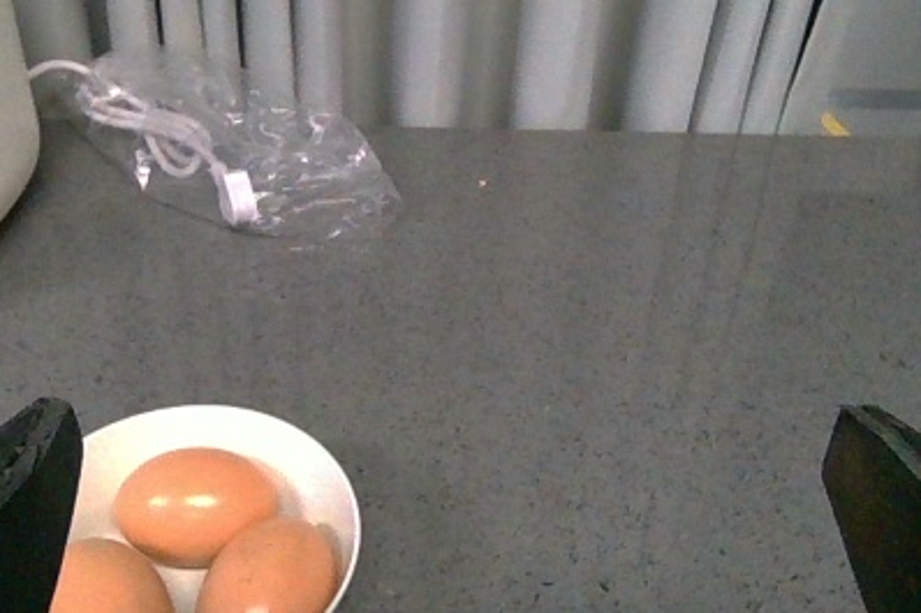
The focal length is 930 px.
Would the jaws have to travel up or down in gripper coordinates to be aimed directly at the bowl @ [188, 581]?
To aim directly at the bowl @ [188, 581], the end effector must shift, in its own frame, down.
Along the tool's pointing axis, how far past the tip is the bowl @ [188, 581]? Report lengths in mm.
The axial distance from the jaws to the bowl @ [188, 581] is 141mm.
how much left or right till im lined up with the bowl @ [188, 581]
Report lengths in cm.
The lateral shift required before the jaws line up with the bowl @ [188, 581] is 7.0cm left.
